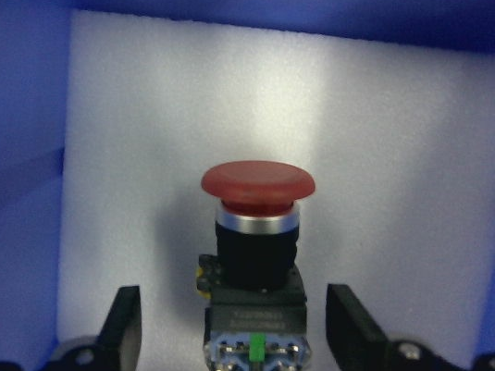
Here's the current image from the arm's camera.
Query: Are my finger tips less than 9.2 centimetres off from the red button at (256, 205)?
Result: yes
